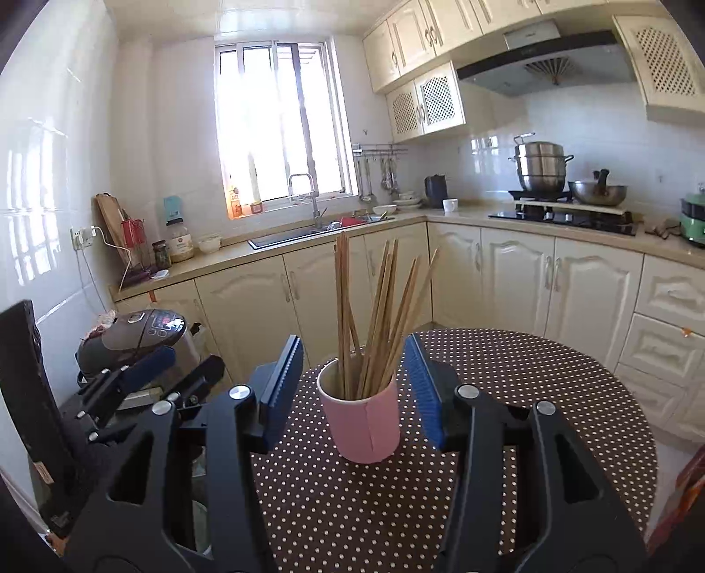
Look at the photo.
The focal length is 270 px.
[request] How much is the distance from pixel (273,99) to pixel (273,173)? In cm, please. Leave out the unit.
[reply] 55.9
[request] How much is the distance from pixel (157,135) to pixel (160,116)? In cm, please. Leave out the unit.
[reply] 13.0
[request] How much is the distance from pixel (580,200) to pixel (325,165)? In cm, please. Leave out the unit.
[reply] 162.6
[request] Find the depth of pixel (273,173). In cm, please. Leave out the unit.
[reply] 168.6
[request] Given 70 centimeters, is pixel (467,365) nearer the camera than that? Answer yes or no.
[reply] yes
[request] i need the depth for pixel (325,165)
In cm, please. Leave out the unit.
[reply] 186.1
